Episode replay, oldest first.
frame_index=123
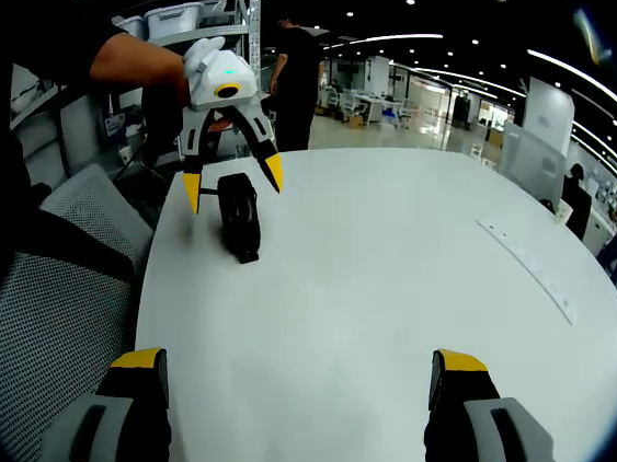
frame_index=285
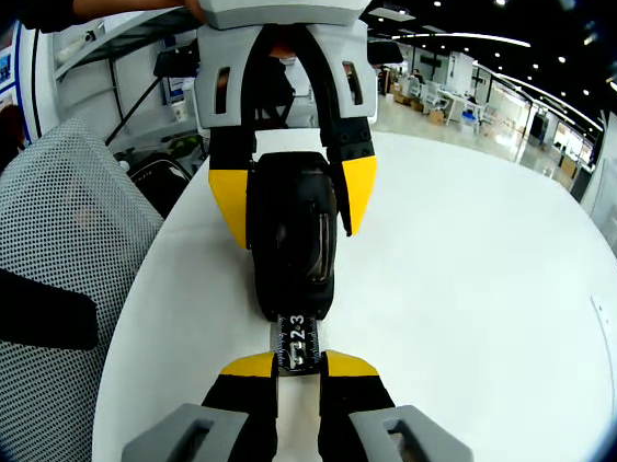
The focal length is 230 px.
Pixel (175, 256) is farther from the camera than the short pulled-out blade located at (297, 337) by 63 millimetres.
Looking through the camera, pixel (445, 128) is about 3198 millimetres away.
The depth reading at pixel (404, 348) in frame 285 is 128 millimetres.
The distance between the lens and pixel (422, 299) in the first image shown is 235 millimetres.
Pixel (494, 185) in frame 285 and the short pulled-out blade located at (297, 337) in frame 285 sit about 403 millimetres from each other.
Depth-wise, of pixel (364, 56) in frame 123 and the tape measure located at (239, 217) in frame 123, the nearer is the tape measure located at (239, 217) in frame 123.
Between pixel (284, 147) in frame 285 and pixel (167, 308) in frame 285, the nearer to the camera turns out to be pixel (167, 308) in frame 285.
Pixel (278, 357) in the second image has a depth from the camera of 110 millimetres.
